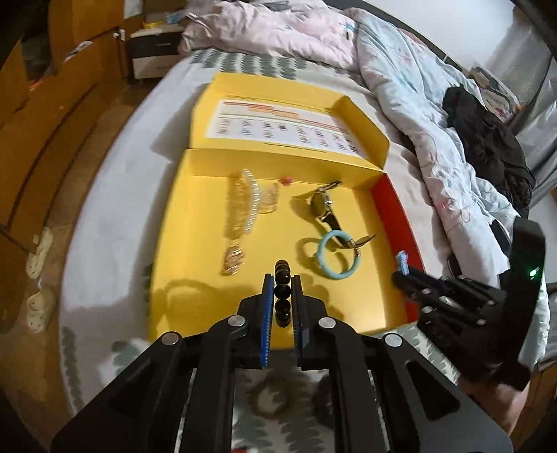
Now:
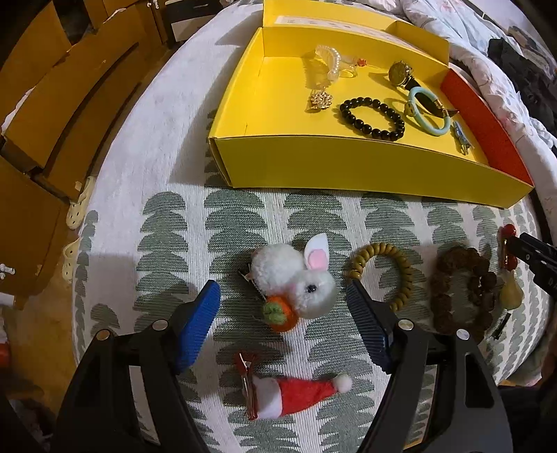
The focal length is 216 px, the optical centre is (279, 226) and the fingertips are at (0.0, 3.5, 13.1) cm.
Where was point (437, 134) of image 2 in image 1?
[343, 278]
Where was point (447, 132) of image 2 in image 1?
[354, 272]
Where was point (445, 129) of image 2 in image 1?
[352, 270]
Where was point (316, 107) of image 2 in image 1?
[228, 271]
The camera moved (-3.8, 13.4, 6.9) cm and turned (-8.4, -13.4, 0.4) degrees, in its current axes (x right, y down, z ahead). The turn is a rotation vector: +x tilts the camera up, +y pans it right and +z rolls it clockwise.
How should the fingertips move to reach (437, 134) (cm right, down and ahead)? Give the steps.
In image 1: (343, 278)
Lens distortion: too large to triangulate
Depth by eye ≈ 18.1 cm
Right of the camera ≈ 18.1 cm
Down from the camera ≈ -10.6 cm
From the fingertips = (right, down, depth) - fingertips = (18.1, -10.6, 18.1) - (0.0, 3.5, 13.1) = (18.1, -14.1, 5.0) cm
If I closed now, would that point be between the fingertips? no
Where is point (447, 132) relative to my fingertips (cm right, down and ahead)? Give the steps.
In image 1: (354, 272)
Lens distortion: too large to triangulate
Depth by eye ≈ 19.0 cm
Right of the camera ≈ 21.2 cm
Down from the camera ≈ -11.8 cm
From the fingertips = (right, down, depth) - fingertips = (21.2, -11.8, 19.0) - (0.0, 3.5, 13.1) = (21.2, -15.3, 5.9) cm
If I closed now, would that point be between the fingertips? no
